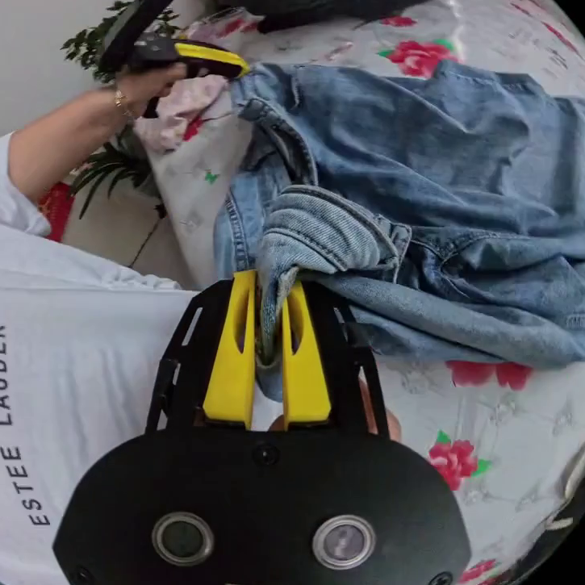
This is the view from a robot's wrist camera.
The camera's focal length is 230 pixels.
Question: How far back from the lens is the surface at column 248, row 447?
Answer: 0.047 metres

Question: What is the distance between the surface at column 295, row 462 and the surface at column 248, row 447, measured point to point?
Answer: 0.012 metres

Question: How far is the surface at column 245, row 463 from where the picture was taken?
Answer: 0.044 metres

